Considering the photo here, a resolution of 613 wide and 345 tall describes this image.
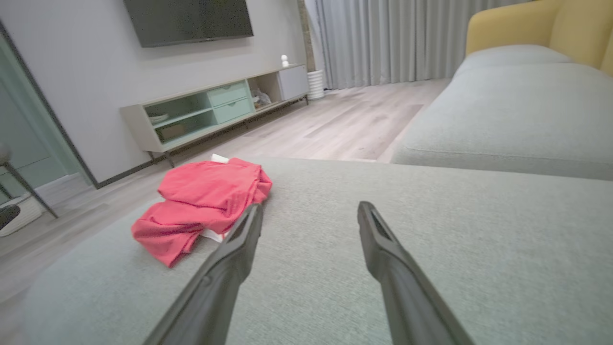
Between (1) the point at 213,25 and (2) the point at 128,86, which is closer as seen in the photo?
(2) the point at 128,86

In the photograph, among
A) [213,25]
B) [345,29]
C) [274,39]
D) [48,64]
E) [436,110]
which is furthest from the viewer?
[345,29]

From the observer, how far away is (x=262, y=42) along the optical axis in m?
2.695

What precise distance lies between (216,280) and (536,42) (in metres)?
2.784

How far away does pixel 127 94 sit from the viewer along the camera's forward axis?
5.766 feet

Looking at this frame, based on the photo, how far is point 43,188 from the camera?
82.65 inches

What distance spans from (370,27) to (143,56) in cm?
274.2

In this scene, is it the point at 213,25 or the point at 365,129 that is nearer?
the point at 365,129

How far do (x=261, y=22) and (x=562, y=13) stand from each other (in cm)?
264.5

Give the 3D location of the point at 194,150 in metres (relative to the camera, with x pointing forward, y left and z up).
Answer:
(2.152, 1.025, 0.381)

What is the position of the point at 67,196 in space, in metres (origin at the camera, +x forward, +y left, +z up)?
(1.759, 1.850, -0.033)

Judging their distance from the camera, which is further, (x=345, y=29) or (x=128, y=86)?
(x=345, y=29)

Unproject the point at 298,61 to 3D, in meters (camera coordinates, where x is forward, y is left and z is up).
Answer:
(3.225, 0.120, 1.790)

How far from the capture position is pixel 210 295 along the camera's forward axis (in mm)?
66

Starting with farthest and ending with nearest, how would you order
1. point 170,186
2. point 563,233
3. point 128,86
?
point 128,86 → point 170,186 → point 563,233

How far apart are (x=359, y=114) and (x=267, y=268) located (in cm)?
214.6

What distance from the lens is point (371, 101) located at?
2535 millimetres

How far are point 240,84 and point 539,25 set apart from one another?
2475 mm

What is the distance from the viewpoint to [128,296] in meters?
0.254

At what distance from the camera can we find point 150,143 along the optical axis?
5.850 feet

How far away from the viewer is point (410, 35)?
2.909 metres

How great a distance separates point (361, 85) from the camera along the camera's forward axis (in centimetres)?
353.0

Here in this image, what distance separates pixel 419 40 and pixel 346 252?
11.657 feet
